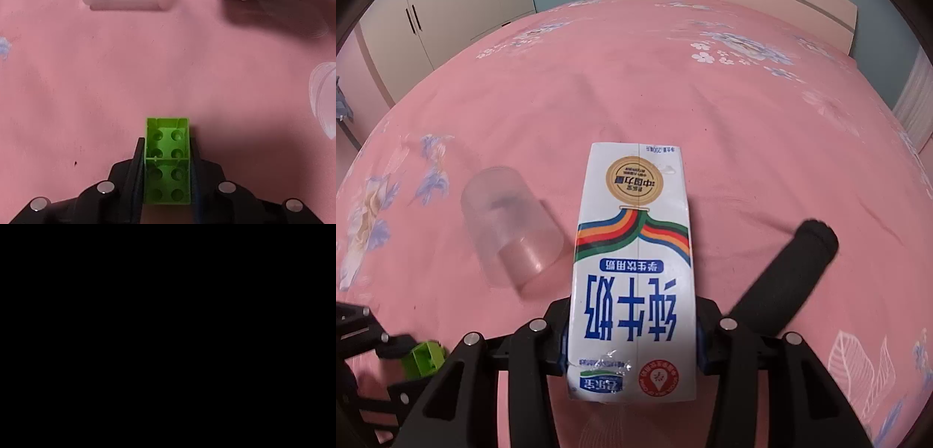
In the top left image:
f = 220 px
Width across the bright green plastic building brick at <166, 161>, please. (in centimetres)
2.1 centimetres
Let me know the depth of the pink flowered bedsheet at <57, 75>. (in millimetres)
131 millimetres
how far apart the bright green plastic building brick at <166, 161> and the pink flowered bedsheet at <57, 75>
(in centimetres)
9.0 centimetres
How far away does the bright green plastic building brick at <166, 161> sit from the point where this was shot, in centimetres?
9.6 centimetres
